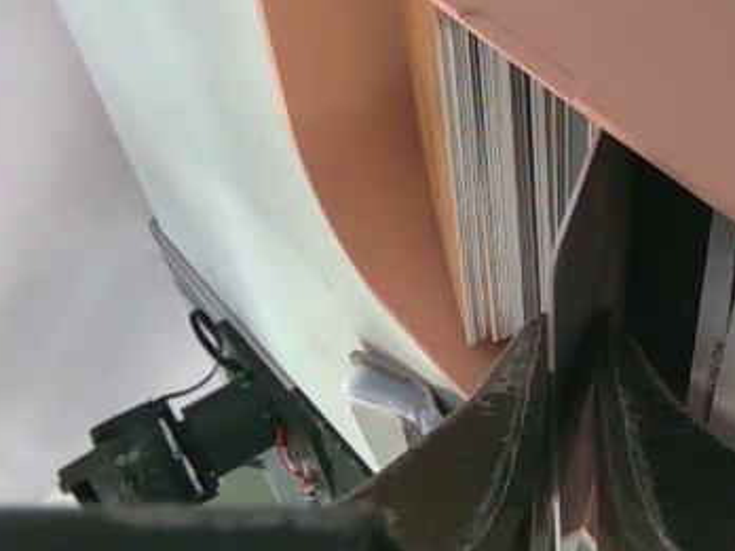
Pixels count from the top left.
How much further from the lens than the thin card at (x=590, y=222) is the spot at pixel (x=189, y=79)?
roughly 38.9 centimeters
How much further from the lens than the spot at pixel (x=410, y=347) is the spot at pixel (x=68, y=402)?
roughly 66.0 centimeters
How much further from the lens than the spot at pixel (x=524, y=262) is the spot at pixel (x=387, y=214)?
roughly 5.1 centimeters
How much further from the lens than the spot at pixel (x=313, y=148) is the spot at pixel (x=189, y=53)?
roughly 26.3 centimeters
